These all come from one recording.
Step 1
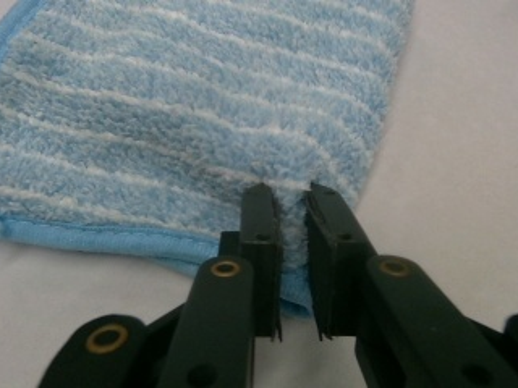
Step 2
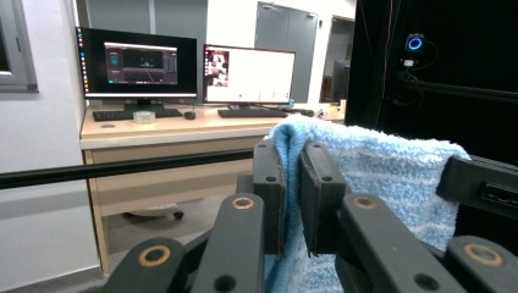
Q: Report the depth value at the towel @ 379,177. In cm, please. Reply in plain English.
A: In this image, the depth of the towel @ 379,177 is roughly 15.0 centimetres.
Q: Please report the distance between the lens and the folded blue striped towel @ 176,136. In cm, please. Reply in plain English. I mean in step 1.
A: Along the camera's viewing axis, the folded blue striped towel @ 176,136 is 10.0 centimetres out.
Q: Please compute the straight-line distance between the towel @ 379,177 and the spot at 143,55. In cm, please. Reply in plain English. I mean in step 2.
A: Measured in 3D, the distance from the towel @ 379,177 to the spot at 143,55 is 156.0 centimetres.
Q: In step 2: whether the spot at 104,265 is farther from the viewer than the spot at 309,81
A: No
